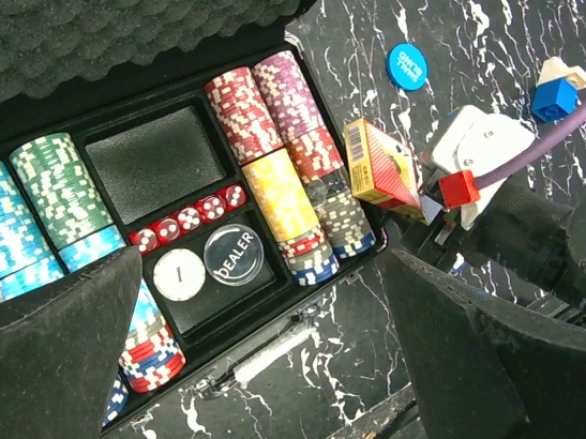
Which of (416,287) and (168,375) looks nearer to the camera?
(416,287)

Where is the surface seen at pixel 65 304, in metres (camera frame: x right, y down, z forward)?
(-0.051, 0.019, 0.091)

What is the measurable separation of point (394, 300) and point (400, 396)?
0.329 meters

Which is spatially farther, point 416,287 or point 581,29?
point 581,29

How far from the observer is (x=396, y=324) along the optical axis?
0.460 ft

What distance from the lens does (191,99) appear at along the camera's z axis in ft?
1.052

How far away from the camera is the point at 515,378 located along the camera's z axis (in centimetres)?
7.6

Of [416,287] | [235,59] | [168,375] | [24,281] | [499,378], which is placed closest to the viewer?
[499,378]

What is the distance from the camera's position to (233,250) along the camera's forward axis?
0.339m

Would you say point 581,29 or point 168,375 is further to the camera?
point 581,29

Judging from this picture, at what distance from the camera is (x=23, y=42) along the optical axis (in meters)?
0.190

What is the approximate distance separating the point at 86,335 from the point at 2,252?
0.594ft

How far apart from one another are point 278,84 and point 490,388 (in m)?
0.289

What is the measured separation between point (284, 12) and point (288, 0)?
12 mm

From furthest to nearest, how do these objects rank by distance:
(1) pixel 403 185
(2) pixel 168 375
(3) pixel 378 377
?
(3) pixel 378 377 → (1) pixel 403 185 → (2) pixel 168 375

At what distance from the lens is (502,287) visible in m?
0.500

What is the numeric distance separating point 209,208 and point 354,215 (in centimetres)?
11.9

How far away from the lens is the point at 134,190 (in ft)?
1.018

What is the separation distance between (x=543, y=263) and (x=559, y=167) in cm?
35.0

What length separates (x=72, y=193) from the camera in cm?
25.7

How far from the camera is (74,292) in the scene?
96mm

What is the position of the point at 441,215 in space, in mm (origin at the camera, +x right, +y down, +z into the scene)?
(105, -3, 304)

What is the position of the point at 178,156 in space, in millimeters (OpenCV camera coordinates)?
(-91, -50, 328)
